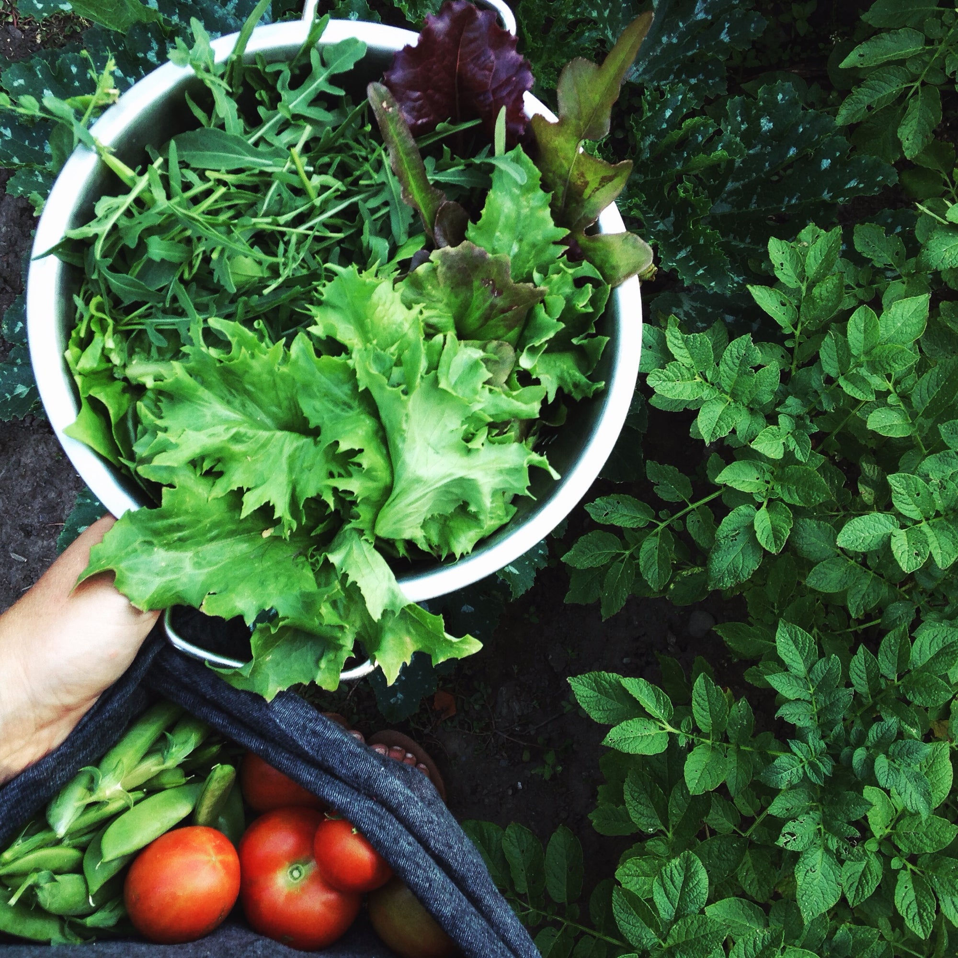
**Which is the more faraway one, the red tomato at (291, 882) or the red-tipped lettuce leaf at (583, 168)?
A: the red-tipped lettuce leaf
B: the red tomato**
B: the red tomato

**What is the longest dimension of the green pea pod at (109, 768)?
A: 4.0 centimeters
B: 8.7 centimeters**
B: 8.7 centimeters

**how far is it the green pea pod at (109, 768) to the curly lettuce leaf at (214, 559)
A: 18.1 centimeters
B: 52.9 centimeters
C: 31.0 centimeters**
A: 18.1 centimeters

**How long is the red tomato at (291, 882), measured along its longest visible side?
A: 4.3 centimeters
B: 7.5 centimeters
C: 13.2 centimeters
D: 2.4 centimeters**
B: 7.5 centimeters

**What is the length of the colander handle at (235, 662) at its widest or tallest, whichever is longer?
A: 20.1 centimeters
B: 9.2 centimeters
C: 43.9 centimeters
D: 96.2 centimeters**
B: 9.2 centimeters

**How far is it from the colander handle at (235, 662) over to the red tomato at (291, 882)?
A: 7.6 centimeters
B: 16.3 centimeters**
B: 16.3 centimeters

